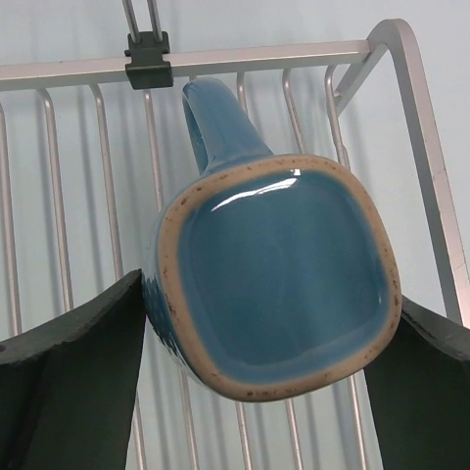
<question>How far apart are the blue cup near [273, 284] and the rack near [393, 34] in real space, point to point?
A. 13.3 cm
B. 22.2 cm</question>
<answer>A</answer>
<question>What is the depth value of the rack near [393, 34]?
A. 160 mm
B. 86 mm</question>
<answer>A</answer>
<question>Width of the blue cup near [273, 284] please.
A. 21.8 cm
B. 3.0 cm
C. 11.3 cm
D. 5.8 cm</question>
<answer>D</answer>
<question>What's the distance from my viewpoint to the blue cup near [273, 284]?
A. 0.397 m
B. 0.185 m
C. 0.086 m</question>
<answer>C</answer>
